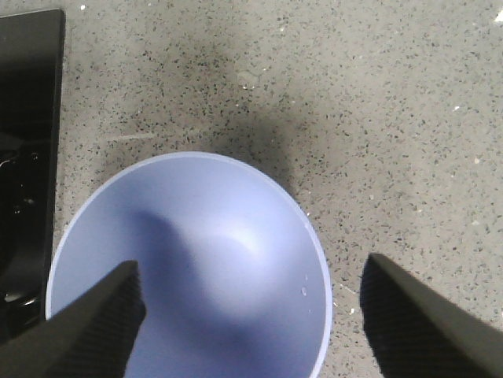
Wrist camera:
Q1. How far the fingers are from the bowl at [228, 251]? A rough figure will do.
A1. 6 in.

